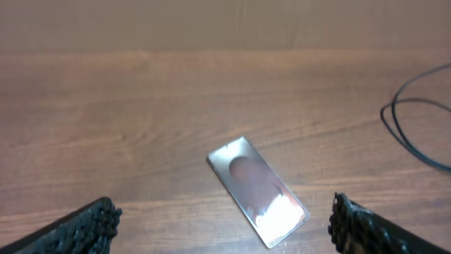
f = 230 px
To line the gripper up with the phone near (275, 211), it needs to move 7.1 cm to the right.
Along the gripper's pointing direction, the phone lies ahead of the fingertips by 17.1 cm.
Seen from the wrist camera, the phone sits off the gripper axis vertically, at 18.0 cm down.
